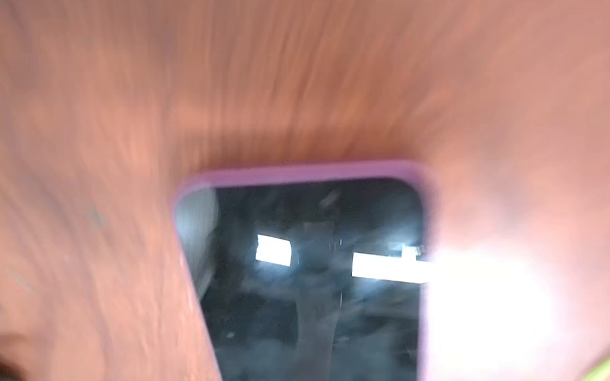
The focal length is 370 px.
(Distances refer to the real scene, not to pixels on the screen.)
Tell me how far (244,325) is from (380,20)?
0.320 ft

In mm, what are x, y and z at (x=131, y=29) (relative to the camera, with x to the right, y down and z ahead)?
(-42, -37, 100)

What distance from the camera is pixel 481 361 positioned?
131mm

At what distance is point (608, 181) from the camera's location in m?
0.101

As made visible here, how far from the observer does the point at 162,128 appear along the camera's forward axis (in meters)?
0.108

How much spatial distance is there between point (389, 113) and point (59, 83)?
8.7cm

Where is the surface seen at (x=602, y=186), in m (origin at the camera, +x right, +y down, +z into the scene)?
(0.091, -0.001, 0.102)

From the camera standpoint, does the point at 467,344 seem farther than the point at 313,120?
Yes

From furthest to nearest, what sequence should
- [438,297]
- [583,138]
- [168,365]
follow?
[168,365], [438,297], [583,138]

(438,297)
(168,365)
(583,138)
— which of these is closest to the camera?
(583,138)

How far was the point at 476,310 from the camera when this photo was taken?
0.401 feet

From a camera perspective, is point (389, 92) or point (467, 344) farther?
point (467, 344)

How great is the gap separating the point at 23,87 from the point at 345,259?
9.7 cm

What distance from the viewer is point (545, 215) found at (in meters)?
0.107

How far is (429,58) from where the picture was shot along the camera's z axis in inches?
3.68

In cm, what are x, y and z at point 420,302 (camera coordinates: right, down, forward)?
(3.9, 3.5, 11.6)

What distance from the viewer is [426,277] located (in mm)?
113

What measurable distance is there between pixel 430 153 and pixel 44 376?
163mm

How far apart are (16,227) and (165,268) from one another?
1.77 inches

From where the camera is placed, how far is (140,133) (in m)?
0.110

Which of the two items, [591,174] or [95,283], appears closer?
[591,174]

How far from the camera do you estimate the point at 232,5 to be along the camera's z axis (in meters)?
0.094

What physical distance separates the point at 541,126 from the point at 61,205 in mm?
143
